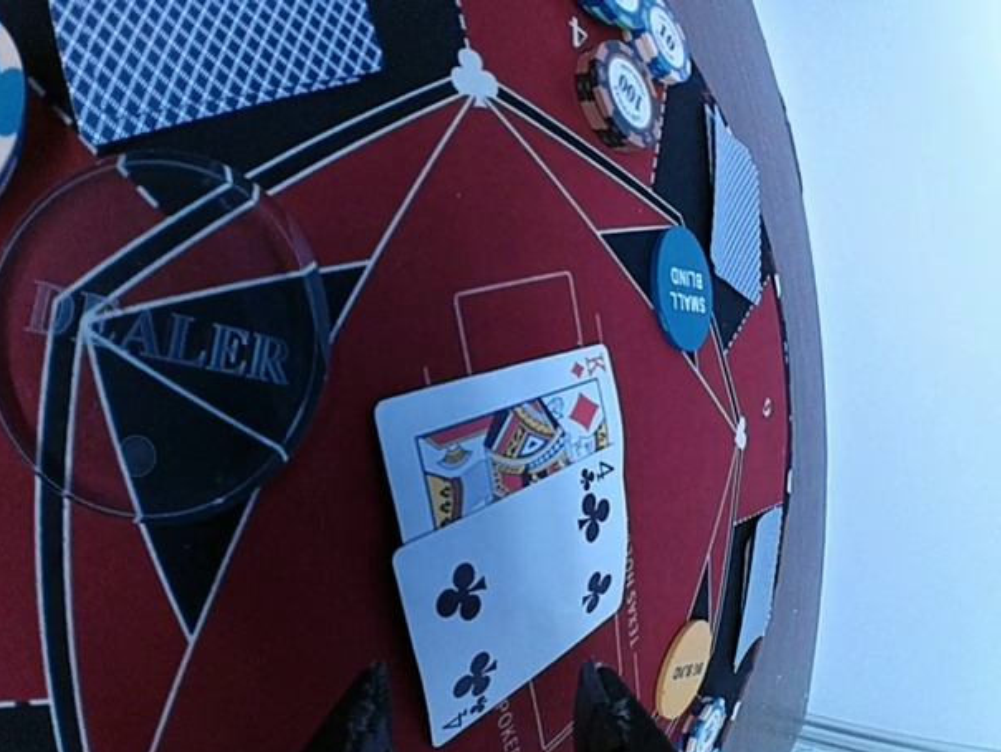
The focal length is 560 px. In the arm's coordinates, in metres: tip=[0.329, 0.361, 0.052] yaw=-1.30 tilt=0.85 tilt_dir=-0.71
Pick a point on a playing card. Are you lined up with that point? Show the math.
Playing card: pixel (507, 588)
Spot straight below the gripper: (382, 639)
Offset right in the picture ≈ 0.037 m
Offset up in the picture ≈ 0.004 m
Picture right, in the arm's axes = (cos(yaw), sin(yaw)) = (cos(-1.30), sin(-1.30)) = (0.267, -0.964)
Picture up, in the arm's axes = (-sin(yaw), cos(yaw)) = (0.964, 0.267)
Move = offset right × picture right + offset up × picture up = 0.037 × (0.267, -0.964) + 0.004 × (0.964, 0.267) = (0.014, -0.035) m
Goal = tip + move = (0.329, 0.361) + (0.014, -0.035) = (0.343, 0.326) m
Length of the move = √(0.014² + (-0.035)²) = 0.038 m
Lined up (within 0.02 m)? 0.038 ≥ 0.02, so no
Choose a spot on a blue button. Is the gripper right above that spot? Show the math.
Blue button: pixel (682, 294)
Spot straight below the gripper: (382, 639)
Offset right in the picture ≈ 0.130 m
Offset up in the picture ≈ 0.093 m
Picture right, in the arm's axes = (cos(yaw), sin(yaw)) = (cos(-1.30), sin(-1.30)) = (0.267, -0.964)
Picture up, in the arm's axes = (-sin(yaw), cos(yaw)) = (0.964, 0.267)
Move = offset right × picture right + offset up × picture up = 0.130 × (0.267, -0.964) + 0.093 × (0.964, 0.267) = (0.124, -0.100) m
Goal = tip + move = (0.329, 0.361) + (0.124, -0.100) = (0.453, 0.261) m
Length of the move = √(0.124² + (-0.100)²) = 0.159 m
Lined up (within 0.02 m)? 0.159 ≥ 0.02, so no
